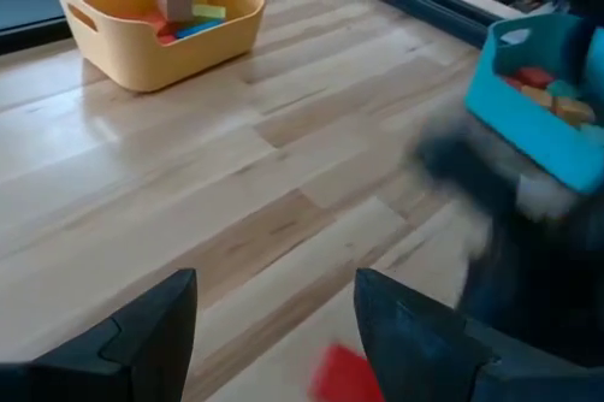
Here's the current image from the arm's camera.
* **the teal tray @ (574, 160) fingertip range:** 367 millimetres.
